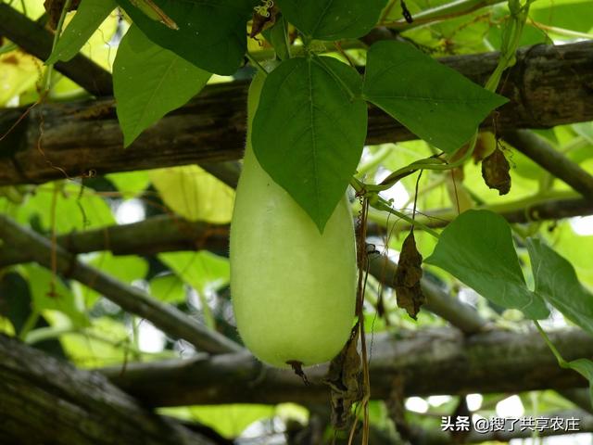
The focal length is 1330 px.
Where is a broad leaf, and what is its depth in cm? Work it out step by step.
Location: (310, 132)
Opposite edges: (309, 59), (320, 230)
Span in the image = √((320 - 309)² + (230 - 59)²) = 171 px
Physical span ≈ 13.9 cm
Depth = focal length · physical span / span in the image = 1330 · 13.9 / 171 = 108.1 cm
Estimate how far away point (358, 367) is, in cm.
121.7
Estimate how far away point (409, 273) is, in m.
1.205
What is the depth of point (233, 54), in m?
1.076
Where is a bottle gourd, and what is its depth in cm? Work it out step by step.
Location: (288, 268)
Opposite edges: (252, 82), (310, 362)
Span in the image = √((310 - 252)² + (362 - 82)²) = 286 px
Physical span ≈ 23.5 cm
Depth = focal length · physical span / span in the image = 1330 · 23.5 / 286 = 109.3 cm
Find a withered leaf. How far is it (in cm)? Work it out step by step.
Location: (346, 381)
Opposite edges: (338, 428), (357, 324)
Span in the image = √((357 - 338)² + (428 - 324)²) = 106 px
Physical span ≈ 9.8 cm
Depth = focal length · physical span / span in the image = 1330 · 9.8 / 106 = 123.0 cm
